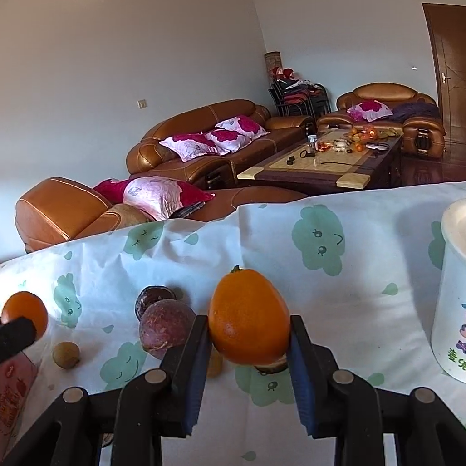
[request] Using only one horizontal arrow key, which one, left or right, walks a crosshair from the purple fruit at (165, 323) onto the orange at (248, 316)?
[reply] Right
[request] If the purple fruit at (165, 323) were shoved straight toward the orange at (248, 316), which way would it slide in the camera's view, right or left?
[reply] Right
